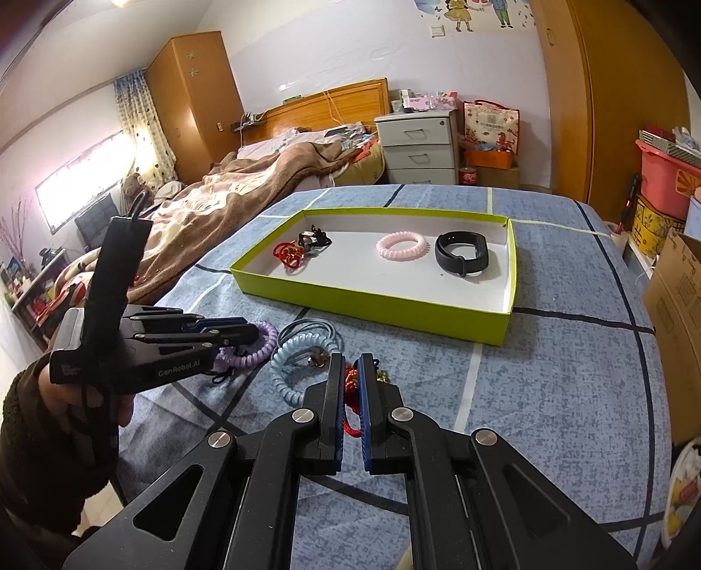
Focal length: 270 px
camera to the point at (182, 183) distance pls
Use mm. Tell me briefly.
Answer:
Depth: 2238 mm.
Where in the image can you see a brown blanket?
Answer:
(246, 184)
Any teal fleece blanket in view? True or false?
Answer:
false
